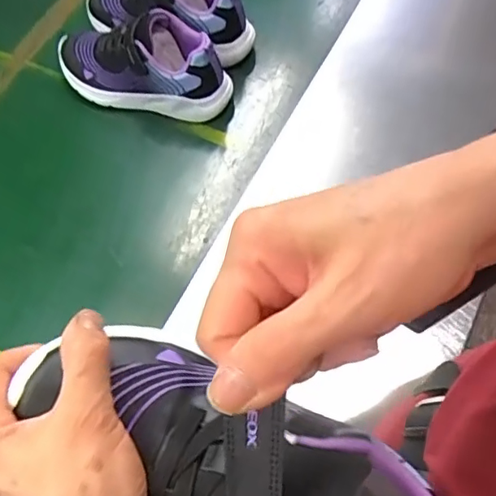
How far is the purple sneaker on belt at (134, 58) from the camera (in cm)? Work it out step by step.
Edges: (57, 47), (232, 80)
True span ≈ 21.7 cm
Apparent span = √((232 − 57)² + (80 − 47)²) = 178 px
Focal length ≈ 550 px
Depth = focal length × true span / apparent span = 550 × 21.7 / 178 = 67.1 cm
